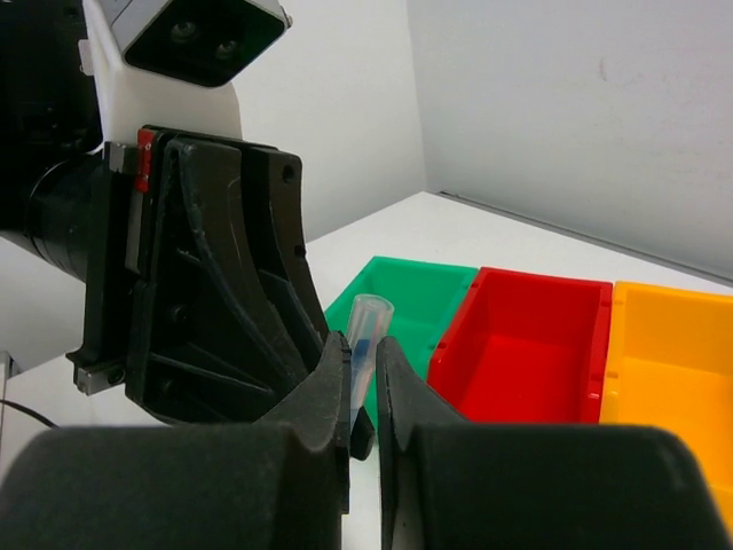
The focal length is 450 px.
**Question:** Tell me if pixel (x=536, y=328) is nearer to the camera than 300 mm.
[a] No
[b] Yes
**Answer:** a

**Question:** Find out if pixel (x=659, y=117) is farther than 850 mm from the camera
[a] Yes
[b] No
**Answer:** b

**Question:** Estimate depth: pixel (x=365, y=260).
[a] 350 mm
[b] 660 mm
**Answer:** b

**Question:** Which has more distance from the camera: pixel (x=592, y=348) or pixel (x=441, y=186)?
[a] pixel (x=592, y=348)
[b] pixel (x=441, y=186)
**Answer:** b

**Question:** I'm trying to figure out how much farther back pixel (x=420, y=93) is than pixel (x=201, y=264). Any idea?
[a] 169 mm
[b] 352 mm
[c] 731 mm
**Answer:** c

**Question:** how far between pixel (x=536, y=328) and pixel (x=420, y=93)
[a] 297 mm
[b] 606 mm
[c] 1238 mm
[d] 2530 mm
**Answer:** b

